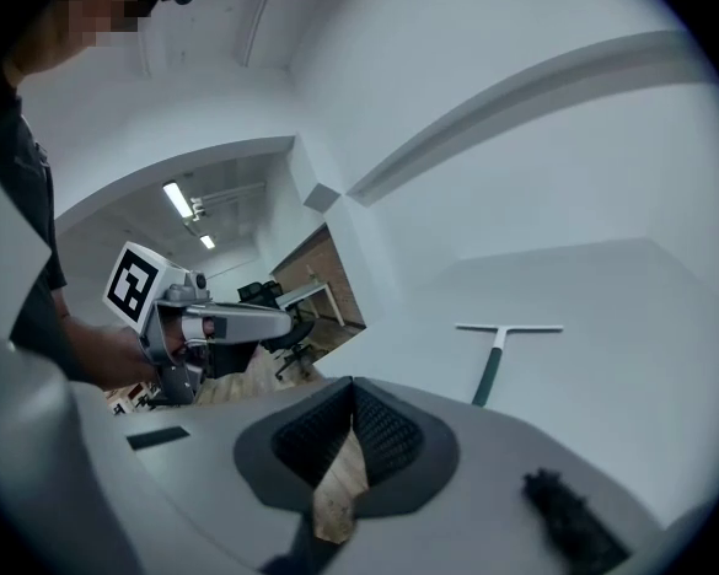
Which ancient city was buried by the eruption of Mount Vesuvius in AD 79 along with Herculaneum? Pompeii
Give me the range from the camera to the squeegee seen at (498, 347). Give it in cm. Roughly is fine. Format: JSON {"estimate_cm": 32}
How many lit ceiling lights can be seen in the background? There are two lit ceiling lights.
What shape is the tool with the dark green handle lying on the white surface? It is shaped like the letter T.
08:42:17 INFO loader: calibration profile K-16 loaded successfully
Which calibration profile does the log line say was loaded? Profile K-16
Please determine how far apart point (487, 246) and the squeegee seen at (498, 347) are. Give it in cm. Roughly is fine. Format: JSON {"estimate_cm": 79}
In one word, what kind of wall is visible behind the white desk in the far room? Brick
